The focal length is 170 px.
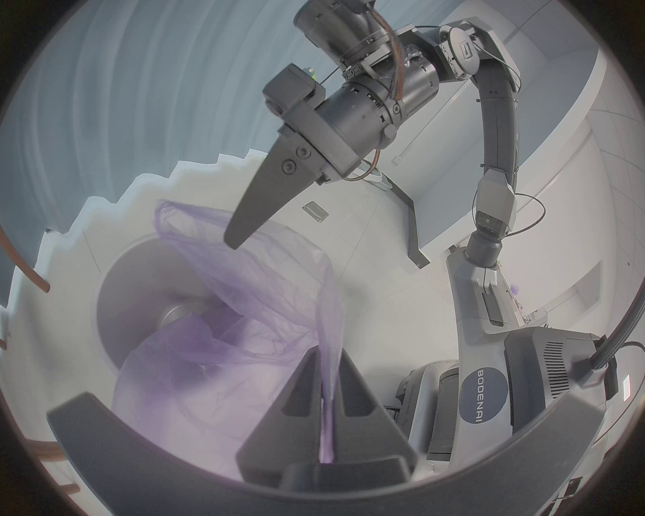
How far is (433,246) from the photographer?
99.8 cm

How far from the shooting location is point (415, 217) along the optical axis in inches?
56.65

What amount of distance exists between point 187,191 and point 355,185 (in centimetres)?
112.2

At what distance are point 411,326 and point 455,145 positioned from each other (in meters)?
1.80

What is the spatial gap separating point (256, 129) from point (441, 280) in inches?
60.63

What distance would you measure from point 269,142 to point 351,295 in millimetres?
909

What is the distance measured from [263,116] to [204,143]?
0.31 m

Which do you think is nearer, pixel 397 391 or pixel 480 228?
pixel 480 228

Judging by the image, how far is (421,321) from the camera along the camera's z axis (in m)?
0.79

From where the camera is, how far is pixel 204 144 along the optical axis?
522mm

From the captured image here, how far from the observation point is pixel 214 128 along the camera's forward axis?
0.49 meters

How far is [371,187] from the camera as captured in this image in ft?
4.79

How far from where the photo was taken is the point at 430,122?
126.2 cm

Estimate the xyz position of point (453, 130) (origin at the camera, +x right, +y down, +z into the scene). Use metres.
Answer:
(1.301, -1.271, 1.212)

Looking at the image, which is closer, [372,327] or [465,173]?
[372,327]

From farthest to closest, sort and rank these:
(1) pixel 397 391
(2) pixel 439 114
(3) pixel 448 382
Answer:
(2) pixel 439 114 > (1) pixel 397 391 > (3) pixel 448 382

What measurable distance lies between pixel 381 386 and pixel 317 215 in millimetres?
771

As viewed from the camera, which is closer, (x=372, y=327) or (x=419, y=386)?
(x=419, y=386)

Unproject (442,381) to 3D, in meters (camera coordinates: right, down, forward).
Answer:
(0.247, 0.253, 0.264)

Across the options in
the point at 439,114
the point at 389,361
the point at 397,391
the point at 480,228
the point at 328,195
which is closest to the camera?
the point at 480,228

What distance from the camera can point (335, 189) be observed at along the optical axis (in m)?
1.09

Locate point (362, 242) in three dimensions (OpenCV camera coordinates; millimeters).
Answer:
(214, -86, 903)

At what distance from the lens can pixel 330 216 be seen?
2.908 ft
